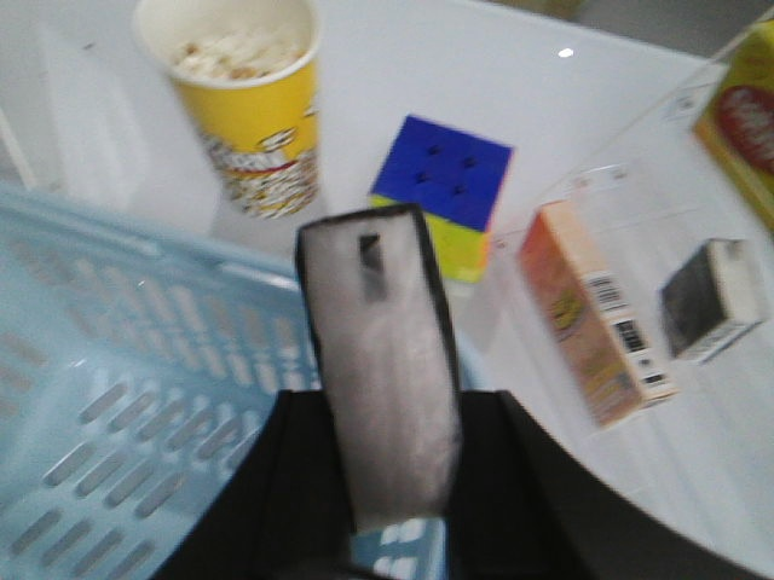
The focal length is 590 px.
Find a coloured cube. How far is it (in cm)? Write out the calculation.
Location: (448, 186)
Opposite edges: (377, 179), (491, 217)
Size in the image = √((491 - 377)² + (217 - 179)²) = 120 px
True size ≈ 8.7 cm
Distance = focal length · true size / size in the image = 590 · 8.7 / 120 = 42.8 cm
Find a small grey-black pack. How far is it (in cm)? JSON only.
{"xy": [706, 297], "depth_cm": 35.2}
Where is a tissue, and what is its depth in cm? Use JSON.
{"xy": [375, 302], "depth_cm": 9.4}
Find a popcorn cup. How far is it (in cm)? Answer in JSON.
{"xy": [247, 104], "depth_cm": 37.6}
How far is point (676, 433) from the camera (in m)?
0.45
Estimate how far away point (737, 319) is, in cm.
33.3
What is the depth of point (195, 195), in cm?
52.6
